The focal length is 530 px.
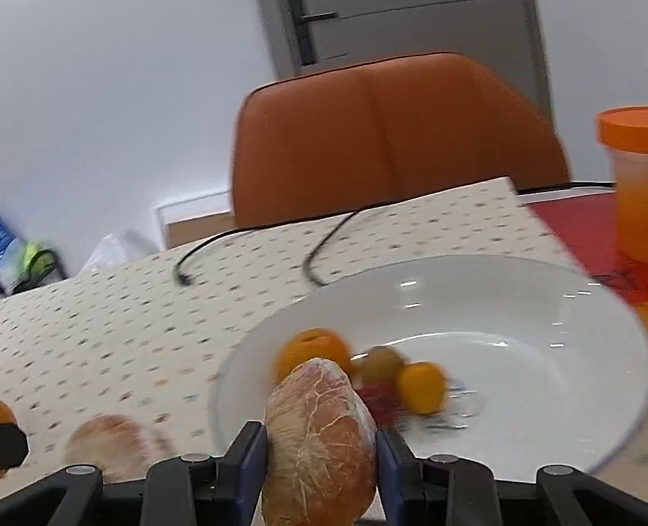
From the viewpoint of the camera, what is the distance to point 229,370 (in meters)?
0.258

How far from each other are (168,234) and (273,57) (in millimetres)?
691

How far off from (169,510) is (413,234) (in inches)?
16.13

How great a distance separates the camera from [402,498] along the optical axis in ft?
0.295

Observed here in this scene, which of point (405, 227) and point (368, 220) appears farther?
point (368, 220)

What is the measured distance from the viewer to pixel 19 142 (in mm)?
1720

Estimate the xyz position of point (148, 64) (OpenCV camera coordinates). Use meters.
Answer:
(-0.582, -0.672, 1.621)

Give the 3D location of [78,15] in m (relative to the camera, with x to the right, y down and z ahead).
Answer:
(-0.842, -0.876, 1.553)

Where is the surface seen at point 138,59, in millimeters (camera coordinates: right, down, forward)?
(-617, -694, 1614)

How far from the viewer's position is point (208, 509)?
8.7 cm

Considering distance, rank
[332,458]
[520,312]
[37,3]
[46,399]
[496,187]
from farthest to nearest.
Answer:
[37,3] > [496,187] > [46,399] > [520,312] > [332,458]

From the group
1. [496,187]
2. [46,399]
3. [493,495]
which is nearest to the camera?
[493,495]

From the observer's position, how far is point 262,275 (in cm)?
46.0

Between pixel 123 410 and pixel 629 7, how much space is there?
131.0 cm

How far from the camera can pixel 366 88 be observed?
723 mm

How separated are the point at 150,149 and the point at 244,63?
43.7 centimetres

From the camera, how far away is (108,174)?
1.764 metres

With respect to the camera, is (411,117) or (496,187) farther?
(411,117)

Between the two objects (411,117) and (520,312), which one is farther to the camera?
(411,117)

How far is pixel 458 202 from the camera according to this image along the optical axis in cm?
51.8

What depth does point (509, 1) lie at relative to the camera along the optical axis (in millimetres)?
1485

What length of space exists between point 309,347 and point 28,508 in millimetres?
187

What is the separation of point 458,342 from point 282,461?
19.2cm
